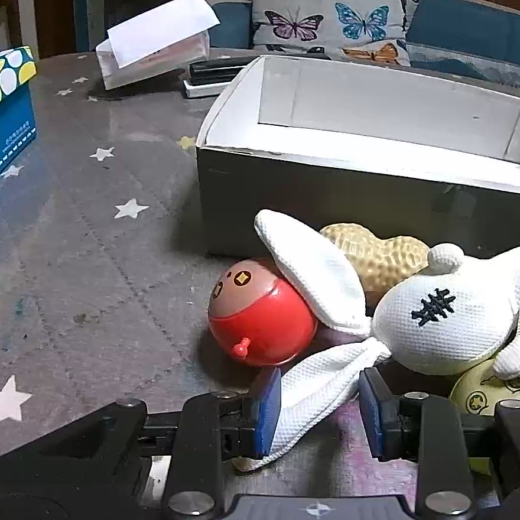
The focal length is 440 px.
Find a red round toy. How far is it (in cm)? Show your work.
Location: (261, 322)
Endpoints: (219, 278), (294, 356)
Size in pixels = sqrt((294 - 219)^2 + (356 - 278)^2) = 108 px
True size: about 4.5 cm
Depth = focal length * true size / size in pixels = 440 * 4.5 / 108 = 18.3 cm
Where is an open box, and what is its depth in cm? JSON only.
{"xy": [412, 192], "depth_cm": 22.3}
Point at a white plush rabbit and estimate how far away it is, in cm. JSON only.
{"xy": [447, 322], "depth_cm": 16.8}
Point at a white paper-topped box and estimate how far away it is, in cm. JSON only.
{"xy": [152, 45], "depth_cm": 40.8}
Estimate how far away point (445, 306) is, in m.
0.170
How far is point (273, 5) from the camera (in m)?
1.476
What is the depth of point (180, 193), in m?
0.306
